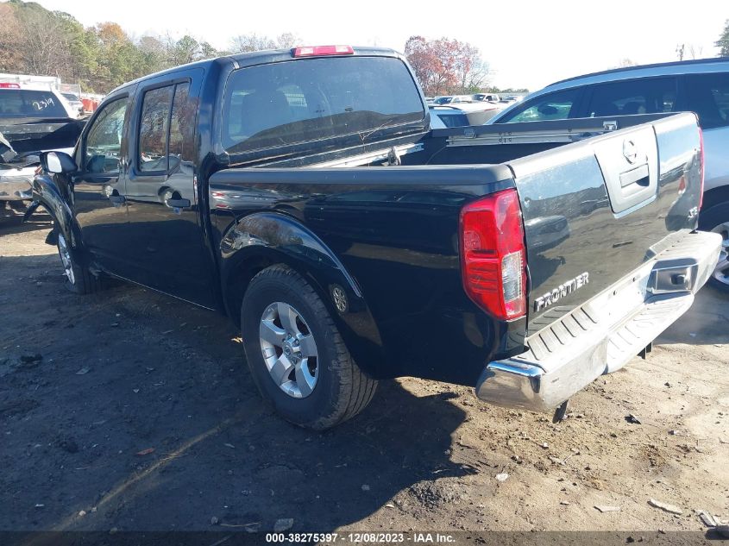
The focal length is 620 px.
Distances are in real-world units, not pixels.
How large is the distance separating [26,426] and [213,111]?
2.20m

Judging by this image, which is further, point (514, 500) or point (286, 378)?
point (286, 378)

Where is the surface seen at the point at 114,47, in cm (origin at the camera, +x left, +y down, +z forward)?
(1760, -1584, 4362)

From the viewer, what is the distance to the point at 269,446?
3396 millimetres

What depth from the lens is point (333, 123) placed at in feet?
14.0

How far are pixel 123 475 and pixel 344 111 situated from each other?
2.68 meters

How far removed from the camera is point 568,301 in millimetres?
2738

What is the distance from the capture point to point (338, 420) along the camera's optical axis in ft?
10.8

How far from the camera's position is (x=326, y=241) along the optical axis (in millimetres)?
2994

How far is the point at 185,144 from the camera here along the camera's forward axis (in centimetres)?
387

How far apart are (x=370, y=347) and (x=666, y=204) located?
5.88 feet

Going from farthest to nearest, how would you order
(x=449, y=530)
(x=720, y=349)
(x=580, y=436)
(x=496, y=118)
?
(x=496, y=118) → (x=720, y=349) → (x=580, y=436) → (x=449, y=530)

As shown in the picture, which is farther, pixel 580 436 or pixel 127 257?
pixel 127 257

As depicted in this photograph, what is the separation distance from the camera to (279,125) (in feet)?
13.1

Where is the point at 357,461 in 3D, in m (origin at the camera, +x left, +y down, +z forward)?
(0.04, 0.98, 3.22)

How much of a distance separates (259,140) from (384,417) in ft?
6.12

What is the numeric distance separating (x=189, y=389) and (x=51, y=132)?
783 cm

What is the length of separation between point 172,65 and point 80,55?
27.6 feet

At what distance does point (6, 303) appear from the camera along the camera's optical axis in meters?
6.06

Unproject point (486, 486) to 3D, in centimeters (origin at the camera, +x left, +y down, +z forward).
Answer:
(-58, 102, 296)

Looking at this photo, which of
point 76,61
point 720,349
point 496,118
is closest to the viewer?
point 720,349

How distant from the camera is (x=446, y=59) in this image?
43781 mm

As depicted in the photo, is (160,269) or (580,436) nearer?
(580,436)
